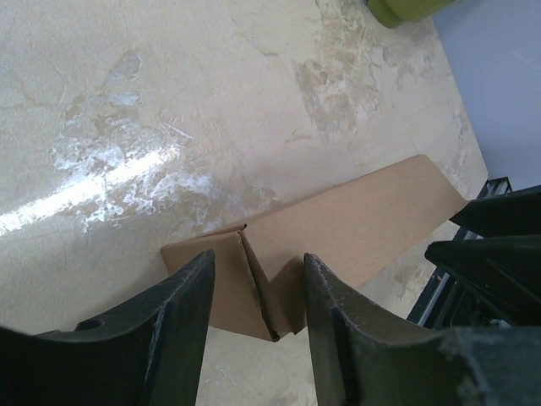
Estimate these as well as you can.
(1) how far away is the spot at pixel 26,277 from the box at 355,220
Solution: About 17.2 cm, straight-line.
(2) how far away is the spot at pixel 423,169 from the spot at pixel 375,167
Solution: About 13.6 cm, straight-line.
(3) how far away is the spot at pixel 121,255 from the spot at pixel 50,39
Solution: About 13.1 cm, straight-line.
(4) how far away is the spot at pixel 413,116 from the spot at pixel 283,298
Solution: About 39.6 cm, straight-line.
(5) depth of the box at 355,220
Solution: It's roughly 18.1 cm from the lens.
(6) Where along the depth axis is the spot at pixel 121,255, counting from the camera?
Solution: Approximately 19.3 cm.
